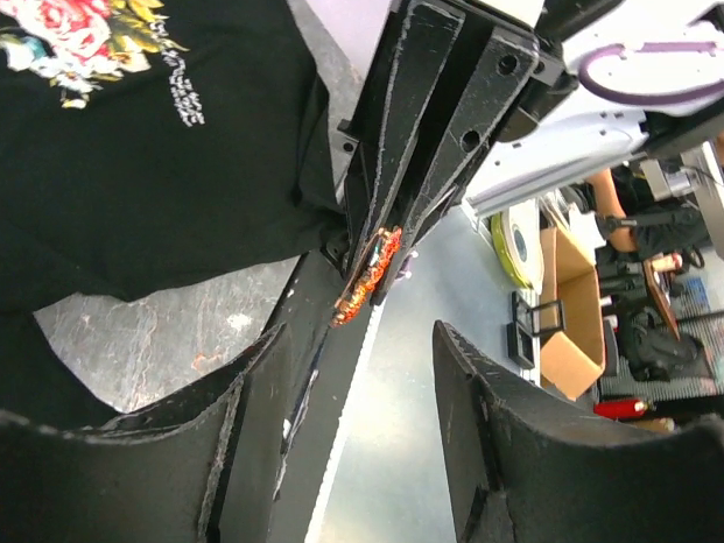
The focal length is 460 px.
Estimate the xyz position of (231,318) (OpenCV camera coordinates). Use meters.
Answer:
(-0.115, 0.042, 0.404)

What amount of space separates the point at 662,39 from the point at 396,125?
1.037 ft

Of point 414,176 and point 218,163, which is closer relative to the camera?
point 414,176

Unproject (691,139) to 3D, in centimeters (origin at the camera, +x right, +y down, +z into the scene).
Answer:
(33.2, -13.3, 45.1)

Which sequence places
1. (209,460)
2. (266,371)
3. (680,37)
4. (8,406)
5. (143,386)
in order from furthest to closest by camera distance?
(680,37) → (143,386) → (8,406) → (266,371) → (209,460)

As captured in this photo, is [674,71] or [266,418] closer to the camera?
[266,418]

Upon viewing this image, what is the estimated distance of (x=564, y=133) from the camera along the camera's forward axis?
1.613 ft

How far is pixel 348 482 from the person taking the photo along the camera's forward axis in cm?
44.7

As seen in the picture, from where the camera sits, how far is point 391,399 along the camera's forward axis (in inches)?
21.14

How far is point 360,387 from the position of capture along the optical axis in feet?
1.649

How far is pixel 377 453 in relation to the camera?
491 mm

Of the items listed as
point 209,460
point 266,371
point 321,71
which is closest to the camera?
point 209,460

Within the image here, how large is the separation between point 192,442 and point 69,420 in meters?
0.280

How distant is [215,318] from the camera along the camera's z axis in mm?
392

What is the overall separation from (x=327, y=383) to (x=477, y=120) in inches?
13.29

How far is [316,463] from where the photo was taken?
42.4 cm

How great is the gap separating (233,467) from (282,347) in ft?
0.159

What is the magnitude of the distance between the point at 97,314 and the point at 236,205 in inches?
6.56

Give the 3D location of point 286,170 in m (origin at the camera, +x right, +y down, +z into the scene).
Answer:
(-0.085, -0.113, 0.513)

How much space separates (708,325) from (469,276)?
397.0cm

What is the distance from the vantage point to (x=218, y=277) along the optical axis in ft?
1.332

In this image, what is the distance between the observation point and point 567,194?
142.9 centimetres

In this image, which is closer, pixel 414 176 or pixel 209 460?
pixel 209 460
